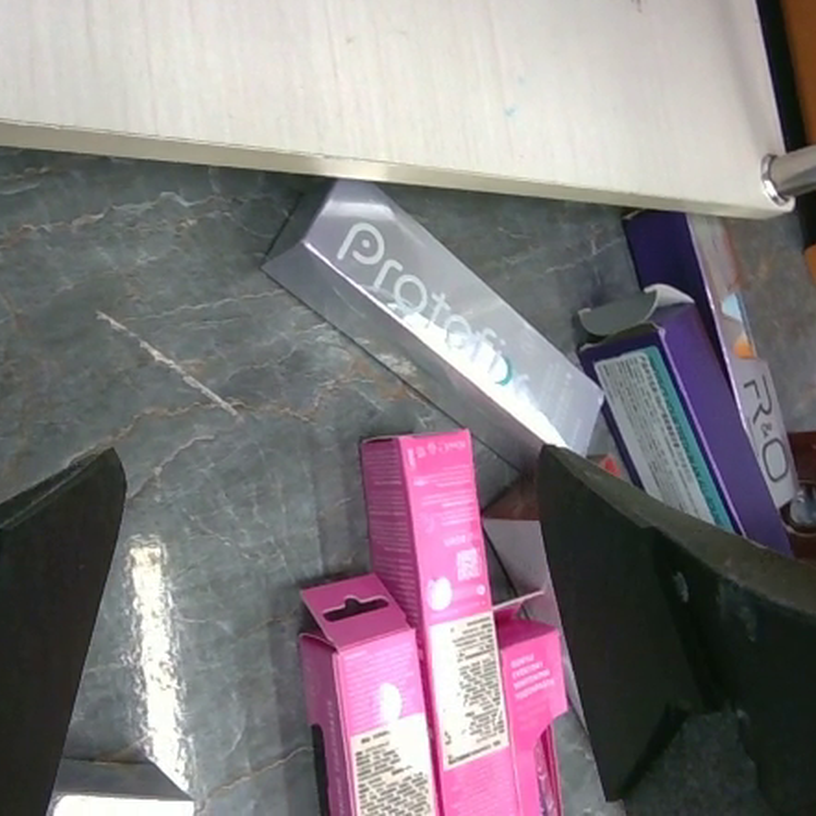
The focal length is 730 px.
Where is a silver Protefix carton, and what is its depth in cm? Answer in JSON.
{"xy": [351, 253], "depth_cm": 27.9}
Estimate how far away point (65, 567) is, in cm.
11.9
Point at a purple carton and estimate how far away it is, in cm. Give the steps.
Location: (671, 410)
Edges: (625, 463), (740, 415)
Apparent size = sqrt((740 - 625)^2 + (463 - 415)^2) = 125 px
Actual size: about 6.4 cm
Depth = focal length * actual size / apparent size = 730 * 6.4 / 125 = 37.4 cm
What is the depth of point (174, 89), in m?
0.217
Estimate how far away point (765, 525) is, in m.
0.387
